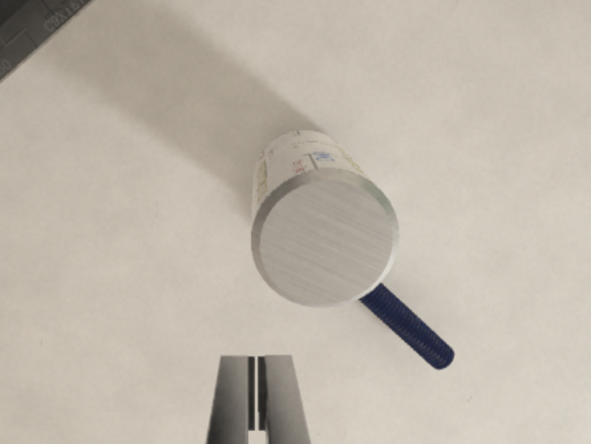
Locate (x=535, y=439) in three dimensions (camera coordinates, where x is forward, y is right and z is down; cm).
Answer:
(41.6, 19.5, 17.7)

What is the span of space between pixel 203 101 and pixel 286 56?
0.06 meters

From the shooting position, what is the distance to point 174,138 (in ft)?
1.04

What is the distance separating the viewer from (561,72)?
32.2cm

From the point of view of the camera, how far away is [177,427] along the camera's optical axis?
15.35 inches

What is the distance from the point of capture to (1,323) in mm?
349

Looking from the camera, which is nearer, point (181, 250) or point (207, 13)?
point (207, 13)

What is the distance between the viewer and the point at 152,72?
0.30 metres

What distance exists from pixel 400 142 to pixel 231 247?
134mm

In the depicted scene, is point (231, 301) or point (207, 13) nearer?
point (207, 13)

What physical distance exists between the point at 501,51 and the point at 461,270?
0.15 metres

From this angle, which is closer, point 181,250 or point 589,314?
point 181,250

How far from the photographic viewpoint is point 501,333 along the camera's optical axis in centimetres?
38.1

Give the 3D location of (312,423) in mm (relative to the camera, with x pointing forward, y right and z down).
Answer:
(397, 13, 163)

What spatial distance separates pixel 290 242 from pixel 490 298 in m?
0.22

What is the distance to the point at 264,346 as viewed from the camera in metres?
0.37

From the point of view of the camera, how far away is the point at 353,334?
37.3 centimetres
